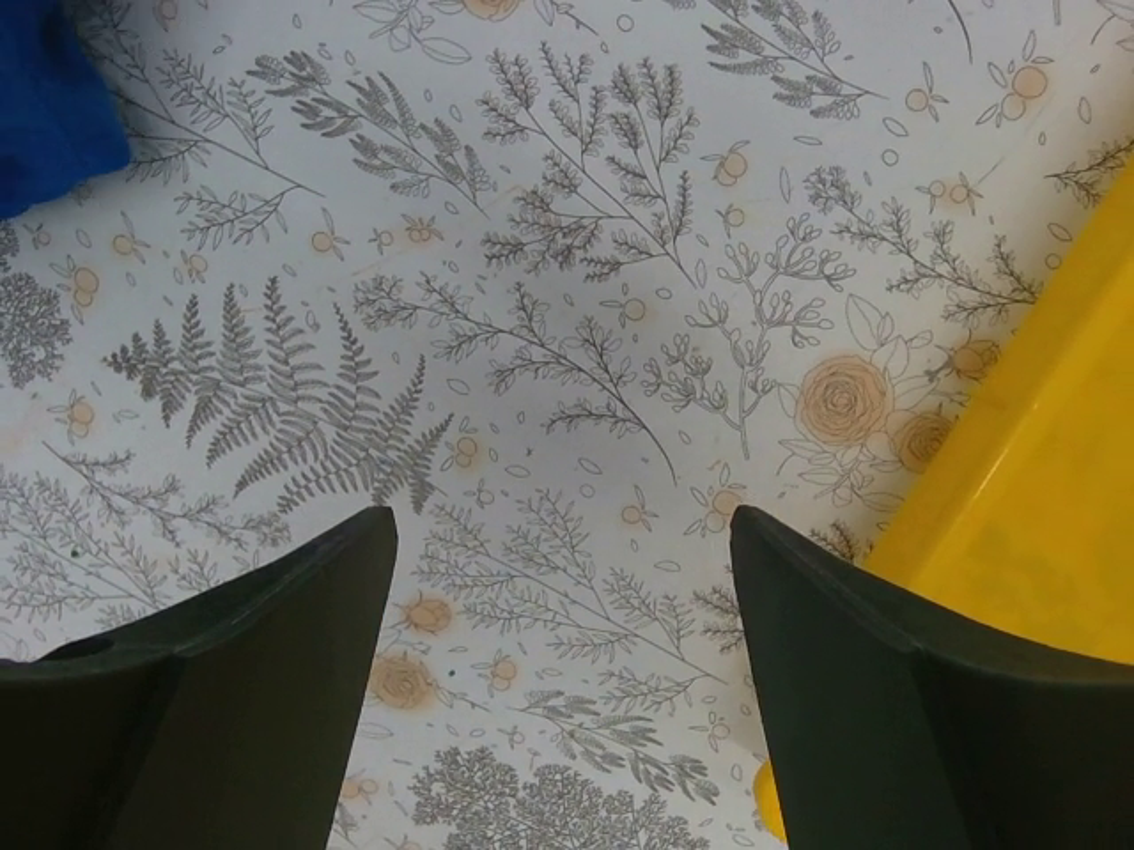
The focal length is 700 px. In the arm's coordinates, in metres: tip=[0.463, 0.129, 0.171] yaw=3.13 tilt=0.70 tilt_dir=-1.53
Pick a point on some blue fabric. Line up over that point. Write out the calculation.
Blue fabric: at (61, 128)
Spot straight below the gripper: (583, 415)
Offset right in the picture ≈ -0.187 m
Offset up in the picture ≈ 0.110 m
Picture right, in the arm's axes = (cos(yaw), sin(yaw)) = (cos(3.13), sin(3.13)) = (-1.000, 0.012)
Picture up, in the arm's axes = (-sin(yaw), cos(yaw)) = (-0.012, -1.000)
Move = offset right · picture right + offset up · picture up = -0.187 · (-1.000, 0.012) + 0.110 · (-0.012, -1.000) = (0.186, -0.112) m
Goal = tip + move = (0.463, 0.129) + (0.186, -0.112) = (0.649, 0.017) m
Length of the move = √(0.186² + (-0.112)²) = 0.217 m
Lined up before moving (within 0.02 m)? 0.217 ≥ 0.02, so no
